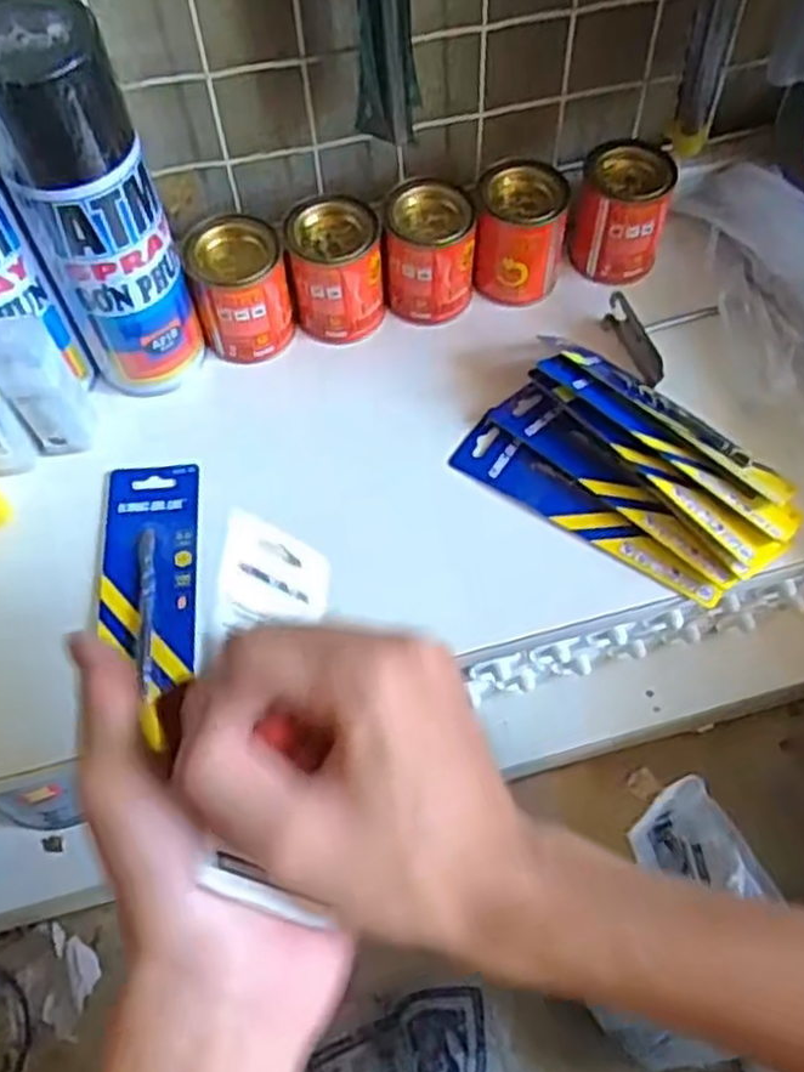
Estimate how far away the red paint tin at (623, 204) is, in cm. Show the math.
Endpoints: (637, 139), (601, 284)
Physical size ≈ 9.3 cm
Size in the image = sqrt((637 - 601)^2 + (284 - 139)^2) = 149 px
Focal length ≈ 890 px
Distance = focal length * physical size / size in the image = 890 * 9.3 / 149 = 55.6 cm
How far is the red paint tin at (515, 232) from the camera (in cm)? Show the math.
Endpoints: (526, 158), (508, 306)
Physical size ≈ 9.2 cm
Size in the image = sqrt((526 - 508)^2 + (306 - 158)^2) = 149 px
Distance = focal length * physical size / size in the image = 890 * 9.2 / 149 = 55.0 cm
